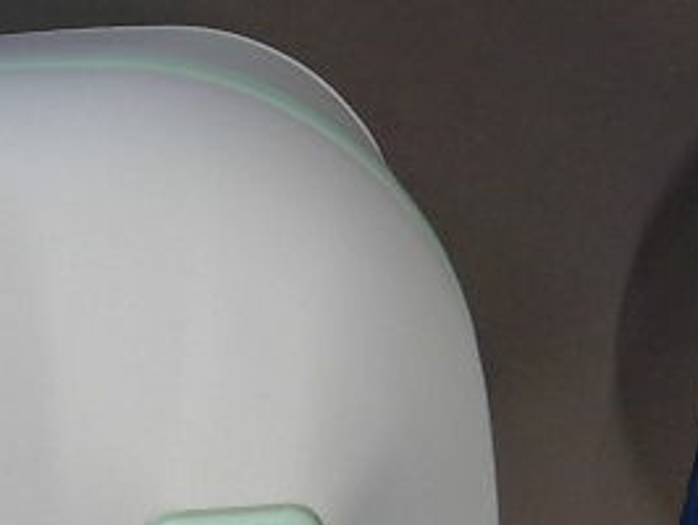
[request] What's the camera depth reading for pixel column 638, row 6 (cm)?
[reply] 33.7 centimeters.
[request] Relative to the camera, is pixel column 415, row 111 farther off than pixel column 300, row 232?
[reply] Yes.
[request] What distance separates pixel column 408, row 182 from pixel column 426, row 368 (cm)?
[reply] 17.4 centimeters.
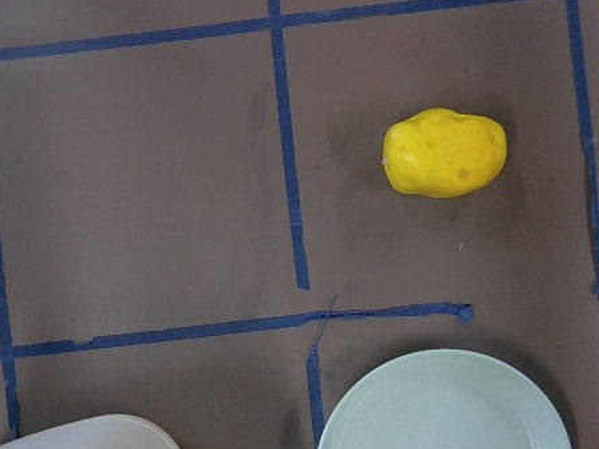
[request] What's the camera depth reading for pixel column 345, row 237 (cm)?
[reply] 49.9 centimeters.
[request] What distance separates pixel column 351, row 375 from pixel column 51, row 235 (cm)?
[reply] 26.8 centimeters.
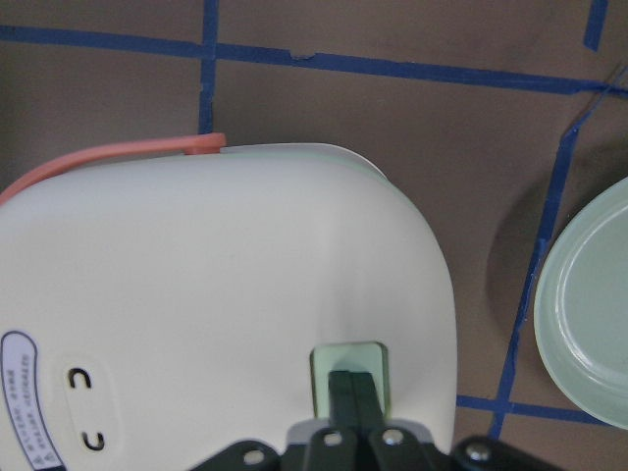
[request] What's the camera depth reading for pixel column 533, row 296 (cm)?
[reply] 33.3 centimeters.
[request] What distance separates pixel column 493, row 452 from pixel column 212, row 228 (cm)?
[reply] 10.2 centimeters.
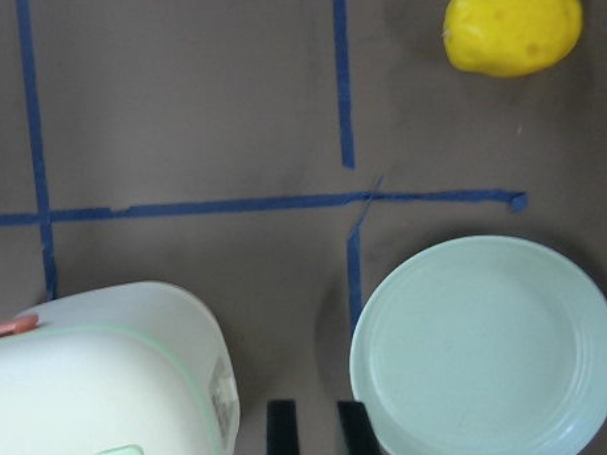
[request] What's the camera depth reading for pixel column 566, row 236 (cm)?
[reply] 48.3 centimeters.
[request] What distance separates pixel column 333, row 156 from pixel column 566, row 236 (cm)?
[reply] 18.8 centimeters.
